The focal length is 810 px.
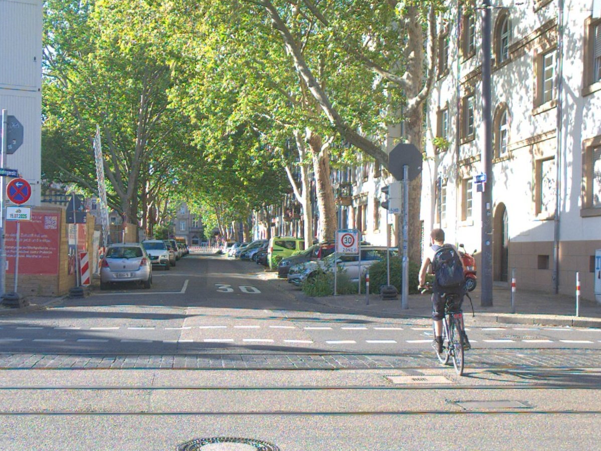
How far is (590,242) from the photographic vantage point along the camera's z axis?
22373mm

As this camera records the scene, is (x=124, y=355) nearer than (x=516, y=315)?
Yes

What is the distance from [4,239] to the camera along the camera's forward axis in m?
23.3

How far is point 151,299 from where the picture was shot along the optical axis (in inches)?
882

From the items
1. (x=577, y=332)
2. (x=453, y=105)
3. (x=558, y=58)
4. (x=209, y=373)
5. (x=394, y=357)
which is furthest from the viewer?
(x=453, y=105)

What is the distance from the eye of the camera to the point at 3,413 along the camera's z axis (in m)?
7.35

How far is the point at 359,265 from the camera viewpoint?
1106 inches

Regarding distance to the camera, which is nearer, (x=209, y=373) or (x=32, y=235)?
(x=209, y=373)

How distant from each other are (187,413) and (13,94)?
20206 mm

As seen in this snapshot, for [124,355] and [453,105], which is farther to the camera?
[453,105]

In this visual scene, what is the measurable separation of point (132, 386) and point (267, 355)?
3.26 m

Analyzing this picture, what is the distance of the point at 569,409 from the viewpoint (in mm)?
8087

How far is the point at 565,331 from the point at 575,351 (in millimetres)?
2923

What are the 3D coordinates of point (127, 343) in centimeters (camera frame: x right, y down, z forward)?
(-281, 182, 1304)

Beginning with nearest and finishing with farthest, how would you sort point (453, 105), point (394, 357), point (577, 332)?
point (394, 357)
point (577, 332)
point (453, 105)

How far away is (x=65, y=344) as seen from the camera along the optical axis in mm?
12730

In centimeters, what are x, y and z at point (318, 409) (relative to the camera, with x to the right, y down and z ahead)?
(18, 170, 787)

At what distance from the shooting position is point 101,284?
30098 millimetres

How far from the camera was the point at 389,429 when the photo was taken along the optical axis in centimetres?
692

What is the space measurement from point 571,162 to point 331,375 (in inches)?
628

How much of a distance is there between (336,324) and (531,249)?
39.0 feet

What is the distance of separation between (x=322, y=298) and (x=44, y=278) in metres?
8.15

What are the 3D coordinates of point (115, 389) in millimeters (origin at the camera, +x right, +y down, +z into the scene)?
(-1999, 1695, 8697)
